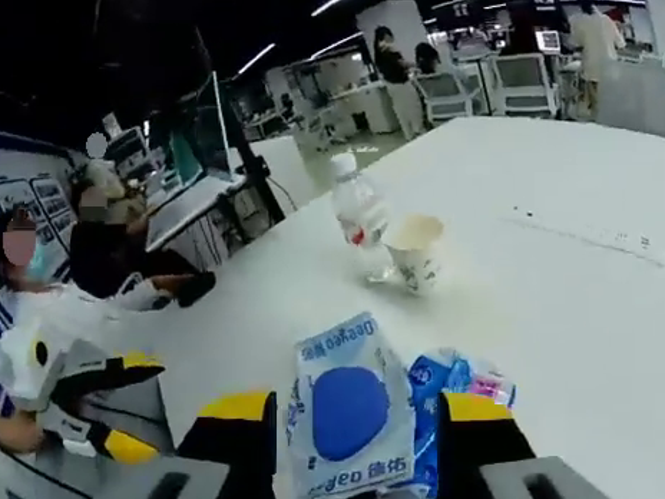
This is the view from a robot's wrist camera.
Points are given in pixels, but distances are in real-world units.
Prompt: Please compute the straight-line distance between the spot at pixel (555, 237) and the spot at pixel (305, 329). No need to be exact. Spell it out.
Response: Thirty-seven centimetres.

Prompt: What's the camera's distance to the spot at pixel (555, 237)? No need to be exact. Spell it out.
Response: Thirty-four centimetres.

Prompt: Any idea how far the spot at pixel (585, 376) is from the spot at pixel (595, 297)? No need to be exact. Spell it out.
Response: Eleven centimetres.

